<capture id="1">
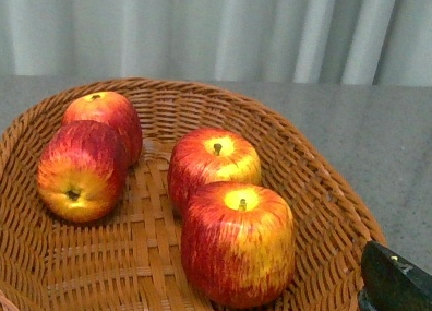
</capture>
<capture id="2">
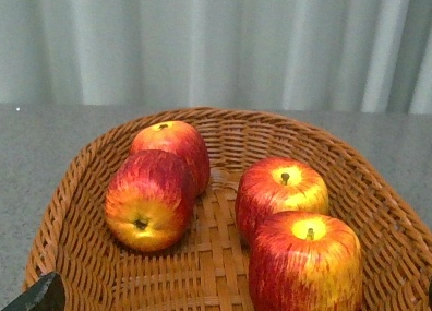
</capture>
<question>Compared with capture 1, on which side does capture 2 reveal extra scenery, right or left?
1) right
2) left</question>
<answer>2</answer>
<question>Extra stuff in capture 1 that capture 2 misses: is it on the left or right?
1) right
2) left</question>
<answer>1</answer>
